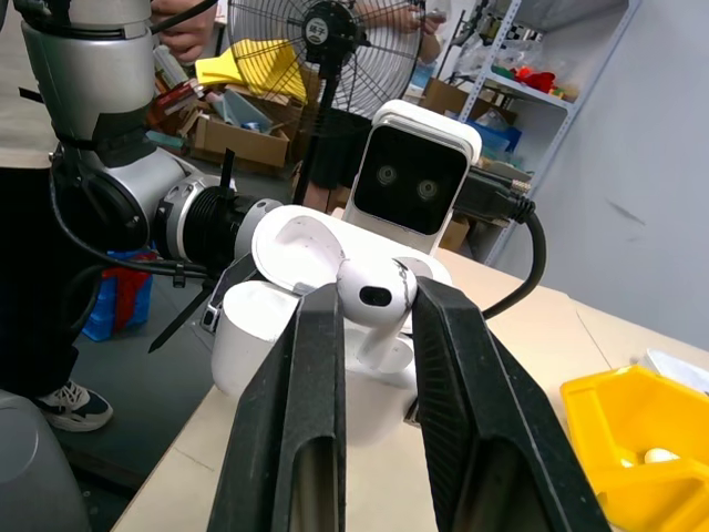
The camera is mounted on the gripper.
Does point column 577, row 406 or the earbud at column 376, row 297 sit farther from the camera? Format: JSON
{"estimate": "point column 577, row 406"}
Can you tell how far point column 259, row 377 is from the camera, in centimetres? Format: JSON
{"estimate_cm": 6.8}
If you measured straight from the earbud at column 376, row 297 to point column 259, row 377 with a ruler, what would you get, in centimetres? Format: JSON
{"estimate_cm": 3.7}
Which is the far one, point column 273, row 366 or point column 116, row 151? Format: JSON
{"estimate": "point column 116, row 151"}
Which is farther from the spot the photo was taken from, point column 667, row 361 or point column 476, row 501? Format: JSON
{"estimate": "point column 667, row 361"}
